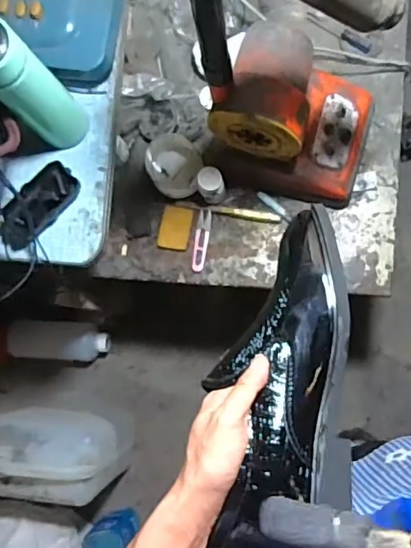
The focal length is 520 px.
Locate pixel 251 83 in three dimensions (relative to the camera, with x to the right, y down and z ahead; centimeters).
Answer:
(6.1, -24.2, 67.0)

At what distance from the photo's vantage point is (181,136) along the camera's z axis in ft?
2.887

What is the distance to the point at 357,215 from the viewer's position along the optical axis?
2.787ft

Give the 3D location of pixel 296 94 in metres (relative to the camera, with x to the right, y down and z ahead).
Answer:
(0.120, -0.230, 0.669)

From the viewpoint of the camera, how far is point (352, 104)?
80.2cm

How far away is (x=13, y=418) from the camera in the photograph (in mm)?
1065

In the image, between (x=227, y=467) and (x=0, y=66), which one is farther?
(x=0, y=66)

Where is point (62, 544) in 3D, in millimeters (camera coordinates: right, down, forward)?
(-283, 543, 1048)

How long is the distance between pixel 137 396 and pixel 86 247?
694mm

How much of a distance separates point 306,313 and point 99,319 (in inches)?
36.21

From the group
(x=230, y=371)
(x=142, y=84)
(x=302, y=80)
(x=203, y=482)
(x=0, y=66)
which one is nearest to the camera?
(x=203, y=482)

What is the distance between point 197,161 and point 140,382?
640 mm

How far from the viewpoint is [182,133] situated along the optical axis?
881 mm

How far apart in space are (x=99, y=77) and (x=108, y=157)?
10.3 cm

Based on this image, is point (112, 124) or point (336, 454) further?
point (112, 124)

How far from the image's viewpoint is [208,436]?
1.138 feet

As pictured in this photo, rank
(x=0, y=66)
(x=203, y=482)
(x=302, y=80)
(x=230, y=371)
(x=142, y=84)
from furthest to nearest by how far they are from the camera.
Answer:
(x=142, y=84), (x=302, y=80), (x=0, y=66), (x=230, y=371), (x=203, y=482)

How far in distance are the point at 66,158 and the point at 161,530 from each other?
52.8 cm

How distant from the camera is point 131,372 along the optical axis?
1.302 m

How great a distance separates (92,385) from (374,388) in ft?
2.207

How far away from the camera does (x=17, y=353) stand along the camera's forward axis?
1.205m

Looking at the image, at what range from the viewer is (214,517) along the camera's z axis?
34.4 centimetres

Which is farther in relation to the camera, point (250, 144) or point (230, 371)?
point (250, 144)
